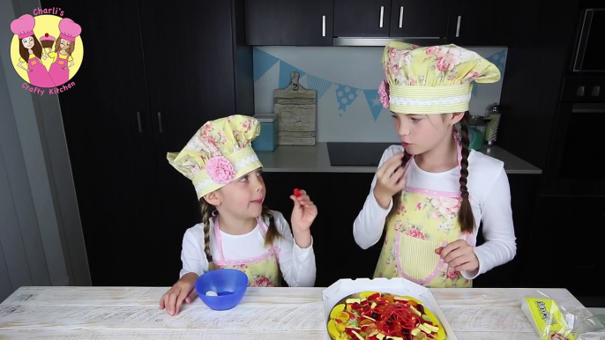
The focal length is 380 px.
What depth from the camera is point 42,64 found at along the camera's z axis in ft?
5.55

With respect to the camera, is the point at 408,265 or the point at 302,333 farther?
the point at 408,265

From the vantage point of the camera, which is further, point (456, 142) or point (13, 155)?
point (13, 155)

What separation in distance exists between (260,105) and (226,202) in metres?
1.34

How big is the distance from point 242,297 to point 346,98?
63.9 inches

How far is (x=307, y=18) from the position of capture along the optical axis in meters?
1.90

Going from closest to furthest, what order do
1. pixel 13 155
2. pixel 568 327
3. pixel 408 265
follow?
1. pixel 568 327
2. pixel 408 265
3. pixel 13 155

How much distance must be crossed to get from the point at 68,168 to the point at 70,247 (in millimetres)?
429

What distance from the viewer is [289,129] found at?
88.0 inches

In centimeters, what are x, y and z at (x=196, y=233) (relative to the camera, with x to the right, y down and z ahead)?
(-30, 18, 109)

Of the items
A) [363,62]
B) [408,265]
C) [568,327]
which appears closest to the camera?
[568,327]

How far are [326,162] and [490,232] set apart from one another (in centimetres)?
98

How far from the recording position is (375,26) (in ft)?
6.23

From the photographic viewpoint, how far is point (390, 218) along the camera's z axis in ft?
3.76

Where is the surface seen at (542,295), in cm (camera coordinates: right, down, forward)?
(56, 29, 89)

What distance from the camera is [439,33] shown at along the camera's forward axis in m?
1.90

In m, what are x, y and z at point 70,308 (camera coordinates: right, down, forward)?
(-0.51, 0.31, 0.85)

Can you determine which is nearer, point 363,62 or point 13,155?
point 13,155

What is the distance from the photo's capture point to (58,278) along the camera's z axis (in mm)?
1992

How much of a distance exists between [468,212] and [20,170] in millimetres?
1846

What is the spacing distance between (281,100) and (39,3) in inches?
48.2

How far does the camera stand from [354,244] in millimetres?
1935

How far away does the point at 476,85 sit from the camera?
222 centimetres
